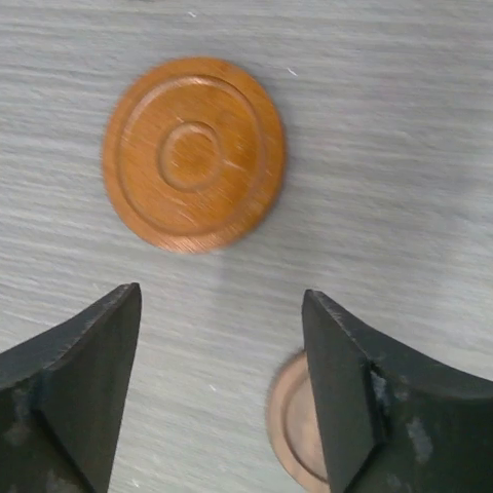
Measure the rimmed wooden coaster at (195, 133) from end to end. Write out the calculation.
Real size ≈ 10.8 cm
Endpoints: (193, 58), (193, 252)
Size in the image = 252 - 58 = 194 px
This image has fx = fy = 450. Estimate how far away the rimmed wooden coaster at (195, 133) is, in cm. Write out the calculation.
Distance = focal length * real size / size in the image = 450 * 10.8 / 194 = 25.1 cm
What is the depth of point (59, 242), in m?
0.288
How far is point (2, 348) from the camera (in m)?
0.305
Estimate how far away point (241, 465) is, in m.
0.260
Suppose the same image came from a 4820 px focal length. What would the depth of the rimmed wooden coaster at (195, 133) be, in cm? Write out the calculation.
Distance = focal length * real size / size in the image = 4820 * 10.8 / 194 = 268.3 cm
